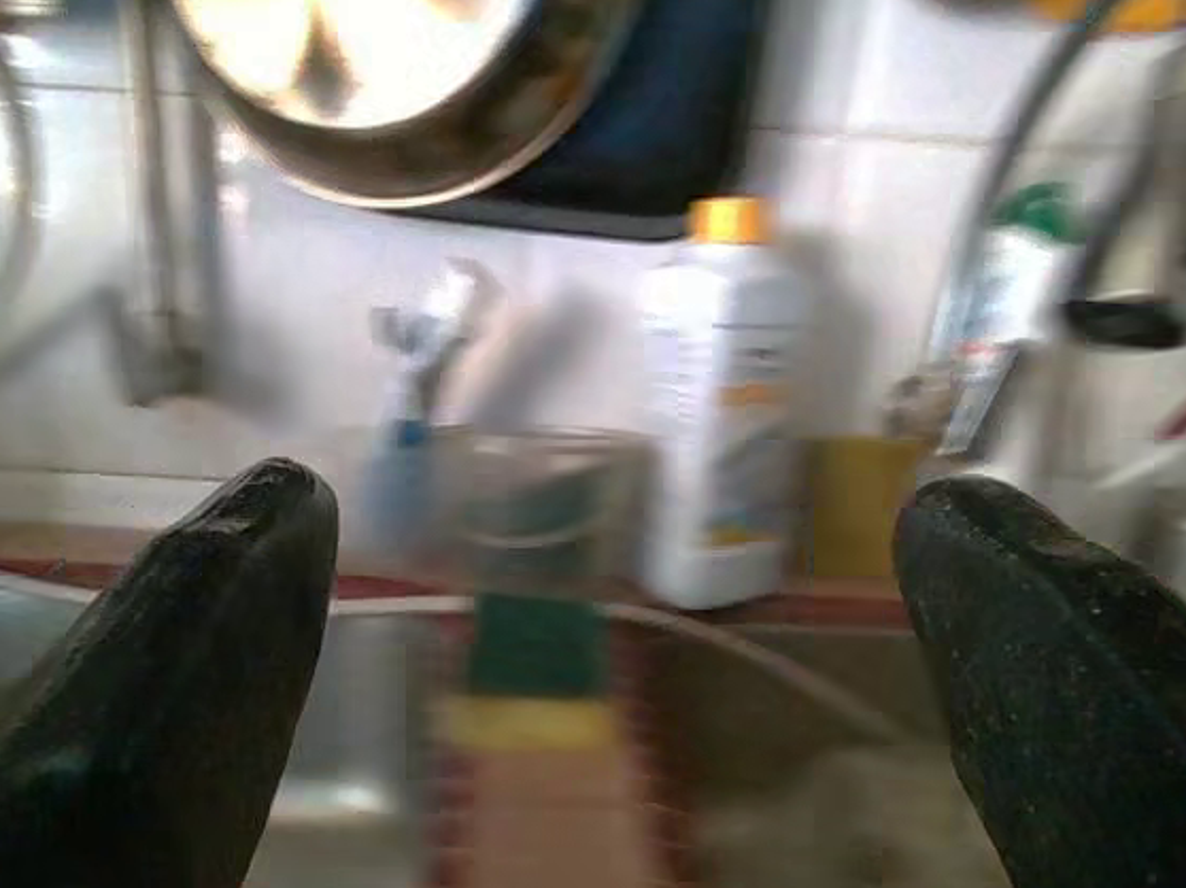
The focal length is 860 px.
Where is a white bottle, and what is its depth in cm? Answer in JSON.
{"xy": [723, 411], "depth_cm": 45.0}
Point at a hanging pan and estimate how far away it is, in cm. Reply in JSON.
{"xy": [396, 60], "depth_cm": 42.5}
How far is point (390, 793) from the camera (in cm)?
48.5
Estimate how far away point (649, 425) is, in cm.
48.5
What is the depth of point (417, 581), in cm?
49.8
